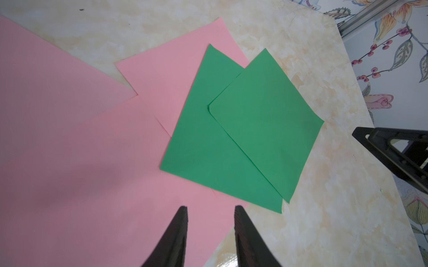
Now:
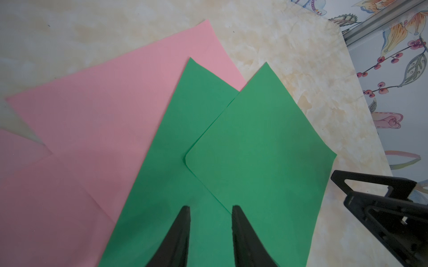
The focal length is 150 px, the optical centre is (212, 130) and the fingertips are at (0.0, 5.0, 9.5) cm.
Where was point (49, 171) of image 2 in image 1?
[137, 104]
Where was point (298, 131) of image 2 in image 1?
[290, 101]
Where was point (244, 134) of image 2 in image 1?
[248, 97]
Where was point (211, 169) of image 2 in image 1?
[226, 117]
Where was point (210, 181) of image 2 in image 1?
[225, 124]
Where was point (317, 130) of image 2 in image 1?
[308, 102]
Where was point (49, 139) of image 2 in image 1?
[136, 87]
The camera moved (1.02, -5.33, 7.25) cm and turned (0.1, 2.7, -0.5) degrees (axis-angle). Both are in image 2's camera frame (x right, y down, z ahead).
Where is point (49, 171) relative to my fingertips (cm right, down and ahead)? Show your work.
Same point in image 1: (137, 104)
Lens distortion: small
With the camera's turn undone = (137, 104) rotated by (-0.1, -2.7, 0.5) degrees = (128, 103)
Disparity in x = 128 − 49 = 79 px
Pixels from centre = 128 − 212 = -84 px
Depth = (focal length × move right − pixels from centre × move ahead) / disparity = (150 × 1.02 − (-84) × 7.25) / 79 = (153 − (-609)) / 79 = 762 / 79 = 9.6 cm
Right of the camera = (x − centre x) × depth / focal length = (49 − 212) × 9.6 / 150 = -10.4 cm
Down from the camera = (y − centre y) × depth / focal length = (171 − 130) × 9.6 / 150 = 2.6 cm
From the fingertips = (right, down, depth) − fingertips = (-10.4, 2.6, 9.6) − (0.0, 5.0, 9.5) = (-10.4, -2.4, 0.1) cm
Would the fingertips close on that exact spot? no
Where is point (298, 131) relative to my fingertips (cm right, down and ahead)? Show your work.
Same point in image 1: (290, 101)
Lens distortion: small
With the camera's turn undone = (290, 101) rotated by (-0.1, -2.7, 0.5) degrees = (281, 103)
Disparity in y = 103 − 131 = -28 px
Pixels from centre = 103 − 130 = -27 px
Depth = (focal length × move down − pixels from centre × move ahead) / disparity = (150 × (-5.33) − (-27) × 7.25) / (-28) = (-799.5 − (-195.75)) / (-28) = -603.75 / (-28) = 21.6 cm
Right of the camera = (x − centre x) × depth / focal length = (298 − 212) × 21.6 / 150 = 12.4 cm
Down from the camera = (y − centre y) × depth / focal length = (131 − 130) × 21.6 / 150 = 0.1 cm
From the fingertips = (right, down, depth) − fingertips = (12.4, 0.1, 21.6) − (0.0, 5.0, 9.5) = (12.4, -4.9, 12.1) cm
Would the fingertips close on that exact spot? no
